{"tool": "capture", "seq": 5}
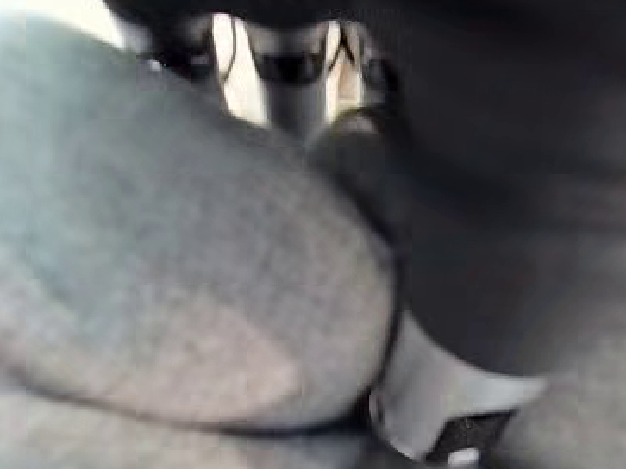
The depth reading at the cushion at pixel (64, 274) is 3.1 inches.
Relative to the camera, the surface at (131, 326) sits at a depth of 3.0 inches.
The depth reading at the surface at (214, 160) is 3.4 inches.
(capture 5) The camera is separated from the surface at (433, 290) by 2.8 inches.
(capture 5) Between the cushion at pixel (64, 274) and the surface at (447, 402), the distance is 2.4 inches.
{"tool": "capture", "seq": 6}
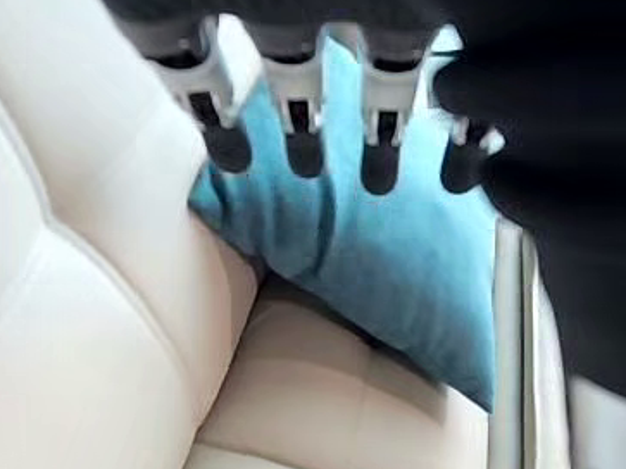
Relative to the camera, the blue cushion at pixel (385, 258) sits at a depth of 19.6 inches.
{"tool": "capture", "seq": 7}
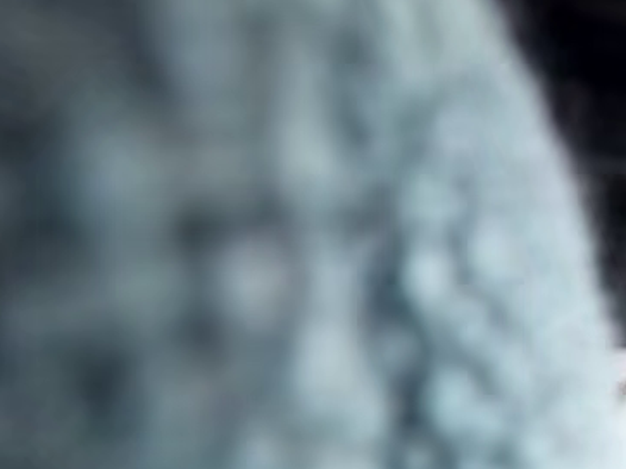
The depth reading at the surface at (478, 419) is 3.1 inches.
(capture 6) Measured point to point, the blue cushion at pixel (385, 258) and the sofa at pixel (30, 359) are 11.7 inches apart.
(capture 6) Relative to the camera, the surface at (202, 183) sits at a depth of 18.0 inches.
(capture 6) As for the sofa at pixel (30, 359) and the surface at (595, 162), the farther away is the sofa at pixel (30, 359).
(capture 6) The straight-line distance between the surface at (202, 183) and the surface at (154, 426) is 8.0 inches.
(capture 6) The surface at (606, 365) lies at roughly 4.0 inches from the camera.
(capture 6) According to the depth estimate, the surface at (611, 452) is 4.7 inches from the camera.
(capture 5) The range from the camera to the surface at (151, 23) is 3.9 inches.
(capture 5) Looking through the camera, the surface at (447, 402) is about 3.2 inches away.
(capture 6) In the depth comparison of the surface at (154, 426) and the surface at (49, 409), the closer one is the surface at (49, 409).
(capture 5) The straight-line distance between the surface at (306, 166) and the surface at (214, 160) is 0.6 inches.
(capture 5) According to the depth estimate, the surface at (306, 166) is 3.5 inches from the camera.
